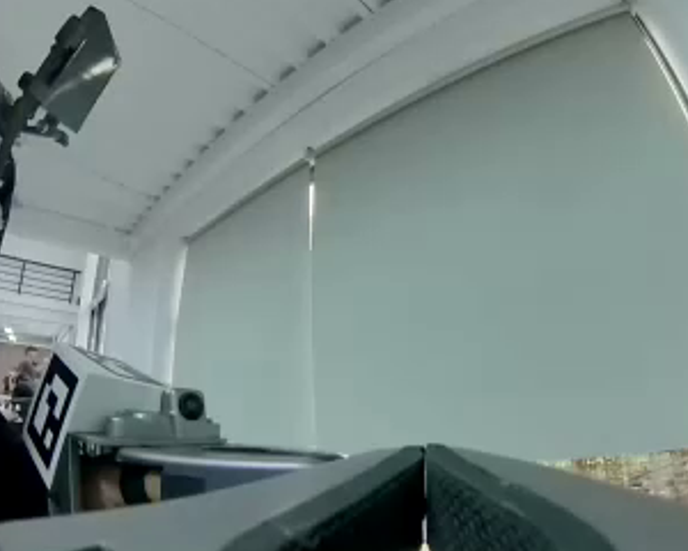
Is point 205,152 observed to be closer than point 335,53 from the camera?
No

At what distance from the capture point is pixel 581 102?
101.0 centimetres

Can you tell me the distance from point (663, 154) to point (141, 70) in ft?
8.232

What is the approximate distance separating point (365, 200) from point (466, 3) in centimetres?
99.2

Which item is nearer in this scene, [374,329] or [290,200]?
[374,329]

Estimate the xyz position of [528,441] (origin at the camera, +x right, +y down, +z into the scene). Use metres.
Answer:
(0.595, 0.566, 0.977)

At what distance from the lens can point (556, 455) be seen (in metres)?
0.903

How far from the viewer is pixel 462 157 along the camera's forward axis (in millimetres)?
1335

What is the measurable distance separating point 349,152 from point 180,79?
110.1 centimetres

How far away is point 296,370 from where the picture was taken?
5.937ft

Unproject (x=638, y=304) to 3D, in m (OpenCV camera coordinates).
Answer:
(0.880, 0.087, 0.806)

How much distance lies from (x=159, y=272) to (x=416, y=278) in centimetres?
265.3

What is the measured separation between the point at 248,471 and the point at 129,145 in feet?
9.534

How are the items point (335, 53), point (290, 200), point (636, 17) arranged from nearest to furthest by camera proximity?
point (636, 17), point (335, 53), point (290, 200)

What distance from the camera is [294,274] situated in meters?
1.953

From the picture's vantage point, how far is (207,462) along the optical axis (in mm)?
140

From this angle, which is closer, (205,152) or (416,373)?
(416,373)

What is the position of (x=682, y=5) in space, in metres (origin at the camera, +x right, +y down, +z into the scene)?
(0.987, -0.878, 0.588)

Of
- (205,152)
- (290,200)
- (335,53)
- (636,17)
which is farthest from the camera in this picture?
(205,152)

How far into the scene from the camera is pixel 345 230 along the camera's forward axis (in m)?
1.730

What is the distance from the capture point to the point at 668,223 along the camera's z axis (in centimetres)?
76.7

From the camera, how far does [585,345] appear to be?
902mm

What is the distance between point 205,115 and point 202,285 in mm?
1250
